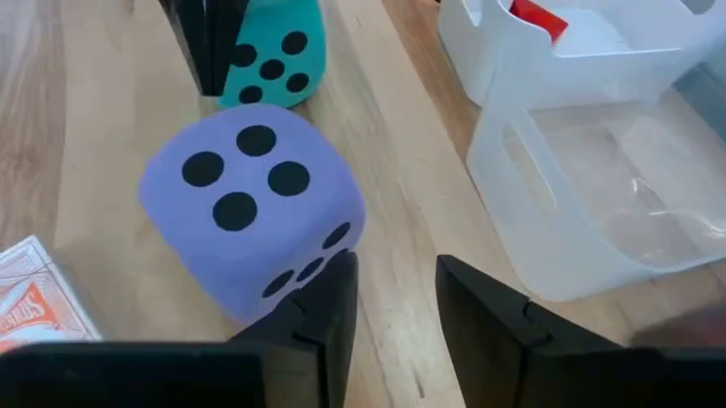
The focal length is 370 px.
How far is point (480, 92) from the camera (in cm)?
28.2
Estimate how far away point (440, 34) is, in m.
0.33
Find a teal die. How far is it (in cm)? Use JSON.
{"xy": [278, 57], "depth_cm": 23.2}
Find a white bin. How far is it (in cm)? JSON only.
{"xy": [596, 159], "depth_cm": 28.0}
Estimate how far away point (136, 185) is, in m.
0.24
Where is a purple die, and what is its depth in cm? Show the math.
Position in the image: (251, 194)
Endpoints: (180, 255), (328, 144)
Size in the image = sqrt((328 - 180)^2 + (255 - 144)^2) = 185 px
Physical size: about 7.6 cm
Depth = focal length * physical size / size in the image = 370 * 7.6 / 185 = 15.2 cm
